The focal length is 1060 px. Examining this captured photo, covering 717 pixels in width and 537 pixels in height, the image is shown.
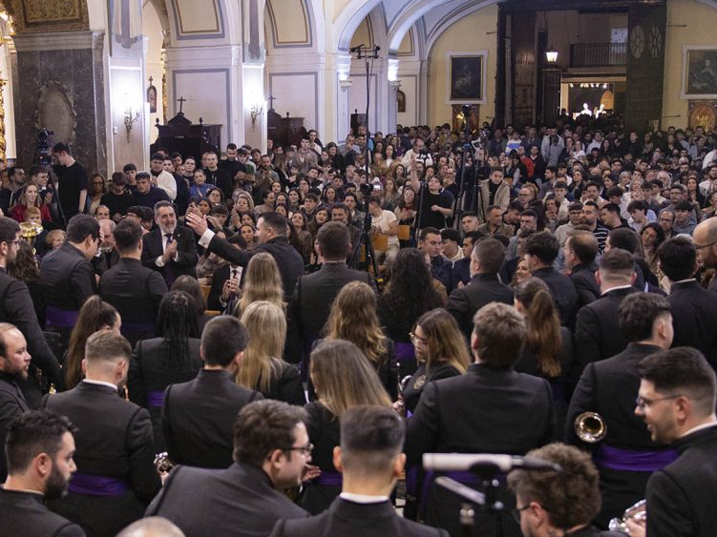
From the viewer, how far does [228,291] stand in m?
7.29

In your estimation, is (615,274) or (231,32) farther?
(231,32)

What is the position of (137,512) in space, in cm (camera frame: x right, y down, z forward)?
(-86, 95, 405)

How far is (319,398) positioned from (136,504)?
83 centimetres

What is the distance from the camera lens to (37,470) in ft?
9.76

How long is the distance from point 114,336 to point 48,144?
995 centimetres

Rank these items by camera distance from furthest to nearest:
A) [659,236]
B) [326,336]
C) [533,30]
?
[533,30] > [659,236] > [326,336]

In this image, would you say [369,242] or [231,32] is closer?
[369,242]

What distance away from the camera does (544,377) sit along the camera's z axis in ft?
17.8

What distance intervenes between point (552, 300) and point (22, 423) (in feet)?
9.85

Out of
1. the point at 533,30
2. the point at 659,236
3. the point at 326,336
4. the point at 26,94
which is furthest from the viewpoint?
the point at 533,30

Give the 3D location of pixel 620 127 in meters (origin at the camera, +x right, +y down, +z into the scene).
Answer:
(7.36, -3.98, 31.02)

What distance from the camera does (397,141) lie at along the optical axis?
72.6 feet

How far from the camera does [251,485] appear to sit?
3.08 metres

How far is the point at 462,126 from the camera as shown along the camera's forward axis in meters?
31.7

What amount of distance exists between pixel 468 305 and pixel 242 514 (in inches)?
121

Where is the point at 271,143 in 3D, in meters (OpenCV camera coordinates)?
(-1.68, -2.40, 20.46)

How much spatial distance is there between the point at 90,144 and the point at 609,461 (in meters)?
11.2

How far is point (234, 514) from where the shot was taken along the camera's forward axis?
306 centimetres

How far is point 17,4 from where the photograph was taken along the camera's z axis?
14.2 m

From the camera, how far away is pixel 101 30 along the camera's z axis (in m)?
14.2

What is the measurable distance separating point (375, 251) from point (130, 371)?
6110 millimetres
